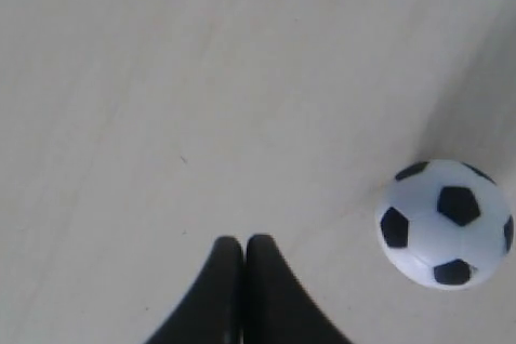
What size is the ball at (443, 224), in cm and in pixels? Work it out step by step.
Real size ≈ 3.4 cm
Edge pixels: (407, 276), (481, 172)
Size in the image = sqrt((481 - 407)^2 + (276 - 172)^2) = 128 px
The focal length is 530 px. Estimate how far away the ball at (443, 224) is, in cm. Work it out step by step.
Distance = focal length * real size / size in the image = 530 * 3.4 / 128 = 14.1 cm
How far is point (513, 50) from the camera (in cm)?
15.4
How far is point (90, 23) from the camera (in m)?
0.168
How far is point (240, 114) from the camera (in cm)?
16.8
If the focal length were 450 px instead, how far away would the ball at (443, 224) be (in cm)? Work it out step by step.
Distance = focal length * real size / size in the image = 450 * 3.4 / 128 = 12.0 cm
